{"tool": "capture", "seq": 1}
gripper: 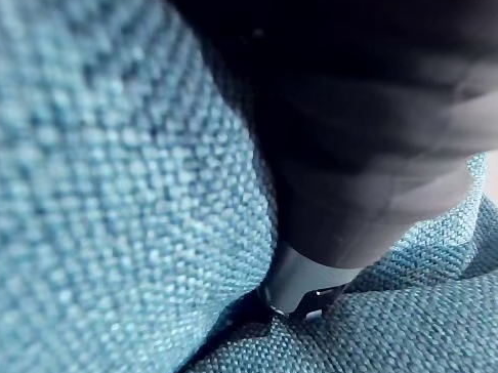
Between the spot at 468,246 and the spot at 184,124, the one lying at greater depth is the spot at 468,246.
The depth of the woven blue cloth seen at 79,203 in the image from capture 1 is 4.7 cm.
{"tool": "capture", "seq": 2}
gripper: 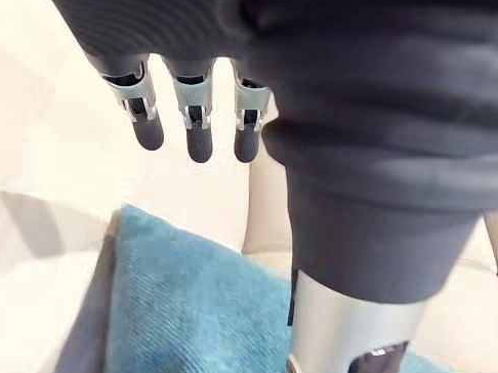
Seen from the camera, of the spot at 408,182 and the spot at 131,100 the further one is the spot at 131,100.
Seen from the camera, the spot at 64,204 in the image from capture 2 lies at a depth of 15.7 cm.
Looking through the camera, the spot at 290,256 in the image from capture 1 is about 7.0 cm away.
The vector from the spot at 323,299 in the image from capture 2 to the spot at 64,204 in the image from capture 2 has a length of 14.4 cm.
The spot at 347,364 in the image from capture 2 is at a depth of 6.1 cm.
